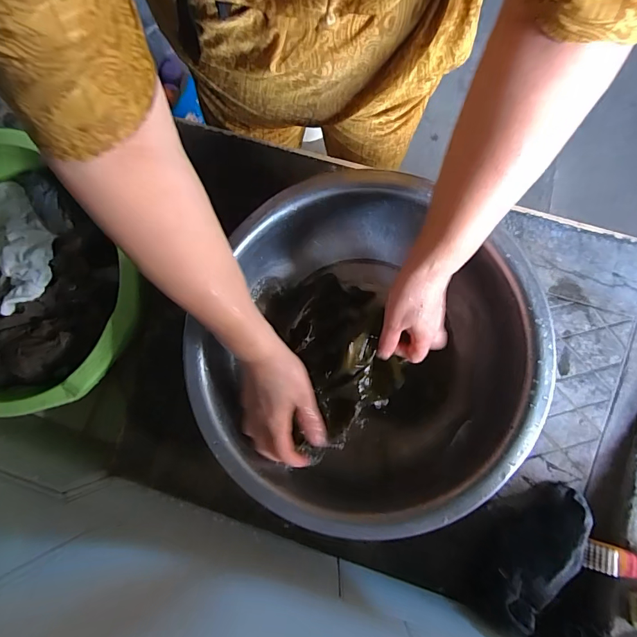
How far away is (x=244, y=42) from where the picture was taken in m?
0.350

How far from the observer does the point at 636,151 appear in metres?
1.441

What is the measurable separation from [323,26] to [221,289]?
0.210m

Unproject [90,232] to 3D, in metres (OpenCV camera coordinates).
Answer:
(-0.346, -0.130, 0.608)

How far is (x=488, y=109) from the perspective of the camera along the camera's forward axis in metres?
0.308

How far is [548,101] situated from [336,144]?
1.460ft

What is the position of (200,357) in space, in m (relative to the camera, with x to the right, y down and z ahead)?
(-0.132, 0.044, 0.445)

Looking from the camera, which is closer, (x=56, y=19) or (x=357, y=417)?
(x=56, y=19)

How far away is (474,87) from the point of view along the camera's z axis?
1.066ft

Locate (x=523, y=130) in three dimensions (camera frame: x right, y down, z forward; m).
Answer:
(0.152, -0.140, 0.297)

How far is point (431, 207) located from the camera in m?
0.371

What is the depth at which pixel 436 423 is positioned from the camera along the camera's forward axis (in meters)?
0.497

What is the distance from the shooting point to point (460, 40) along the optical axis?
41.5 centimetres

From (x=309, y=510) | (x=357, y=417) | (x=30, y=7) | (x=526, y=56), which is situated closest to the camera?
(x=30, y=7)

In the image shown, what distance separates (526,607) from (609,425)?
0.238 meters

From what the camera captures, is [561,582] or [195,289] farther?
[561,582]

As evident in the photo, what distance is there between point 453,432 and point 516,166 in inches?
12.11

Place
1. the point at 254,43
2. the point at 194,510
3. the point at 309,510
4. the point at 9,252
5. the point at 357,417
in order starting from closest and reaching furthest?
the point at 254,43, the point at 309,510, the point at 357,417, the point at 194,510, the point at 9,252

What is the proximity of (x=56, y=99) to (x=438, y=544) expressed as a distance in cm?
62.5

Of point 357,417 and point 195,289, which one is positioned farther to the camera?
point 357,417

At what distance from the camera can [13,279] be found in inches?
24.72

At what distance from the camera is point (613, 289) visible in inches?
20.01

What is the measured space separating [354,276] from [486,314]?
0.555 feet
